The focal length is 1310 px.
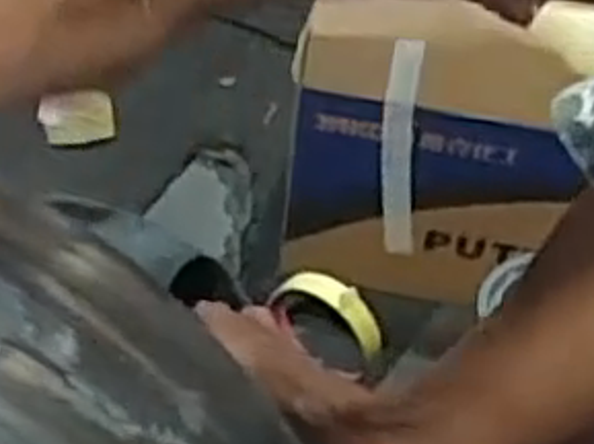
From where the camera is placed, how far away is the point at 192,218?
0.991m

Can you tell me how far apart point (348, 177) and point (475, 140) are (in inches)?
3.58

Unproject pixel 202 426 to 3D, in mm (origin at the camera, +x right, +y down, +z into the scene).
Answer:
(-30, 66, 415)

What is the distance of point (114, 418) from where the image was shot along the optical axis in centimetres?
38.6

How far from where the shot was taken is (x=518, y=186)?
2.836ft

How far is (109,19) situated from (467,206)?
64.2cm

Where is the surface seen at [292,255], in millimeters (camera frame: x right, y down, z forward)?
(-3, 25, 944)

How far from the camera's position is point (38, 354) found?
0.378m

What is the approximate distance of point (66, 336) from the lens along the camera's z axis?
38.6cm

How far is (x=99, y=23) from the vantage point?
261 mm

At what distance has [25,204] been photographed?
1.263ft

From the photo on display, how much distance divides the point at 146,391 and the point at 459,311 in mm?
573

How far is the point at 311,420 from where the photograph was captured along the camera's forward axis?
75.2 cm

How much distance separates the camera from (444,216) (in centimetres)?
89.4

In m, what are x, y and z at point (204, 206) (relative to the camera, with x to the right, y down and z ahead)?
(-0.071, -0.012, 1.005)

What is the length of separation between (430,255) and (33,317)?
567 millimetres

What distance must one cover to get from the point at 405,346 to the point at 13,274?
56.4 centimetres

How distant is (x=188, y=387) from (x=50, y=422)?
52 millimetres
